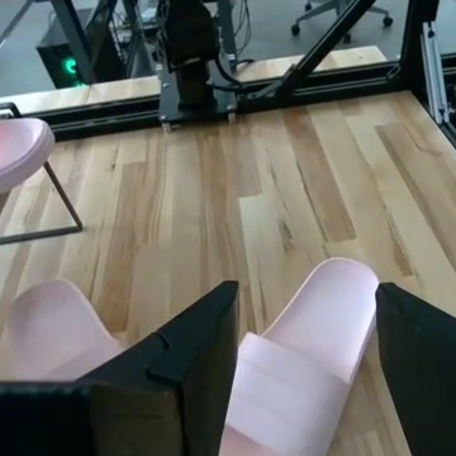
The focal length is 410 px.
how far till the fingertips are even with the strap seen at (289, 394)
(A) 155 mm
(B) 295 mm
A
